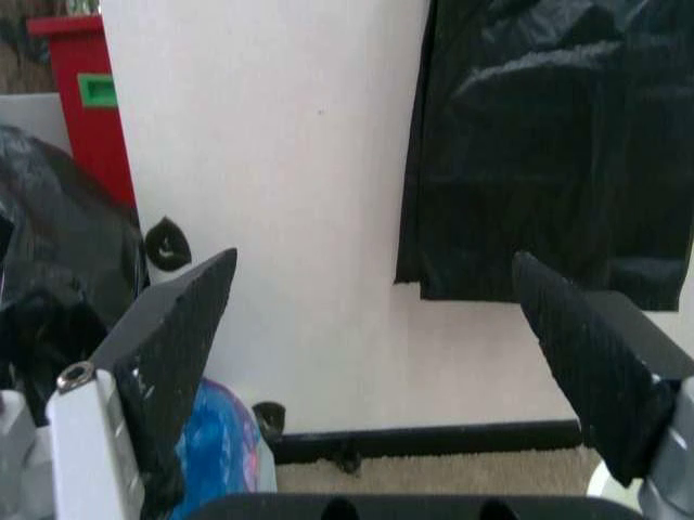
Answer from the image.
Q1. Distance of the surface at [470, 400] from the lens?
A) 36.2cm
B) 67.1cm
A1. B

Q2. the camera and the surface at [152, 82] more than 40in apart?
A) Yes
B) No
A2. B

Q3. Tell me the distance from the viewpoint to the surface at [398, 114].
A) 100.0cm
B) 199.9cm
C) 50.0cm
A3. C

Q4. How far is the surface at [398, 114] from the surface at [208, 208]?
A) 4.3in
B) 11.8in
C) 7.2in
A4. B

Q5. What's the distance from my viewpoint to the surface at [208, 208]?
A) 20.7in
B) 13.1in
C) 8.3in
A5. A

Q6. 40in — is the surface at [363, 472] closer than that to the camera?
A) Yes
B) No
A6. A

